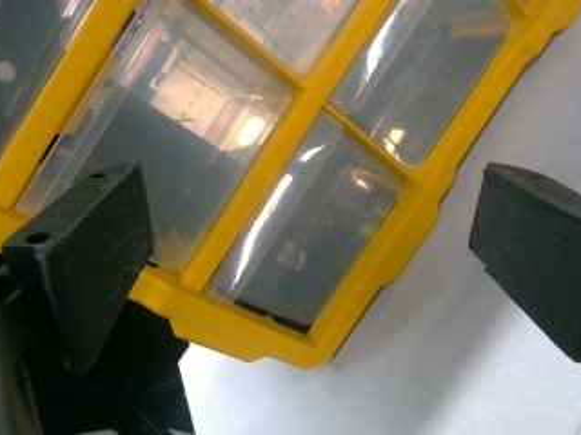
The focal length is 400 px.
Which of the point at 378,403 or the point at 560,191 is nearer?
the point at 560,191

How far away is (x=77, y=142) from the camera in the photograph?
16.3 cm

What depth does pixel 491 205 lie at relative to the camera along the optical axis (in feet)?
0.31

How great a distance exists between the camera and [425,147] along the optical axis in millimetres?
245

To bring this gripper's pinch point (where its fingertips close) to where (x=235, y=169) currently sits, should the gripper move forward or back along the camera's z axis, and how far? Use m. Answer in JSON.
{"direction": "forward", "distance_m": 0.092}

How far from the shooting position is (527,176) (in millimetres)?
87

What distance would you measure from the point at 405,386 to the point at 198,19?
211 mm

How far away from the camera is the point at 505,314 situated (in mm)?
192

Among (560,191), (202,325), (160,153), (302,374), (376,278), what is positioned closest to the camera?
(560,191)

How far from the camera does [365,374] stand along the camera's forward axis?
0.24m

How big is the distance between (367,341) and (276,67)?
6.65 inches

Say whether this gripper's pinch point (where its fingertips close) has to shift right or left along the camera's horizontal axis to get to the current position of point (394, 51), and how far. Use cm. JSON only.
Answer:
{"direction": "right", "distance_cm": 5.1}

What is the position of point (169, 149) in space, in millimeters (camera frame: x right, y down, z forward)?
(-57, -32, 184)

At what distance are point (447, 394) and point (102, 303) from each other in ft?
0.58

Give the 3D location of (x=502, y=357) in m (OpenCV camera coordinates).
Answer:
(0.098, 0.065, 0.183)

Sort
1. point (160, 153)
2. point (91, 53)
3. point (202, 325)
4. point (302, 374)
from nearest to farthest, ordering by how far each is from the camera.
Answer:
1. point (91, 53)
2. point (160, 153)
3. point (202, 325)
4. point (302, 374)

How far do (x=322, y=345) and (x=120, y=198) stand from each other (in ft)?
0.61

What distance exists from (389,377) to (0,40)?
0.24m

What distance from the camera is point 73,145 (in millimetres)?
163

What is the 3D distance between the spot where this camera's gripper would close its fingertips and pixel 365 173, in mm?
134

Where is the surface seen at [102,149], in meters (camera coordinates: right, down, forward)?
(-0.082, -0.030, 0.170)

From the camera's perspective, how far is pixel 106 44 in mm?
158

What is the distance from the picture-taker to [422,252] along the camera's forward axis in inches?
9.76

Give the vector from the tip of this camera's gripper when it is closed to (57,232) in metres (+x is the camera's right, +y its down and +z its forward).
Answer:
(-0.044, 0.007, -0.040)

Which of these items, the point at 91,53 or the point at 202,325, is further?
the point at 202,325

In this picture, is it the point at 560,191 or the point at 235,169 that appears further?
the point at 235,169
